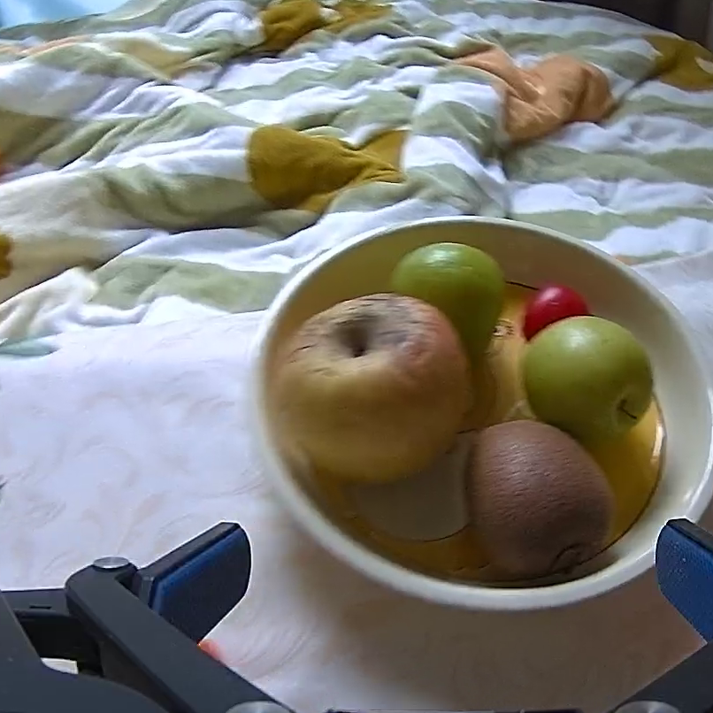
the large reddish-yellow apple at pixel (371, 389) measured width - 7.0 centimeters.
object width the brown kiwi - 5.1 centimeters.
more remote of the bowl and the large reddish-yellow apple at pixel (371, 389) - The bowl.
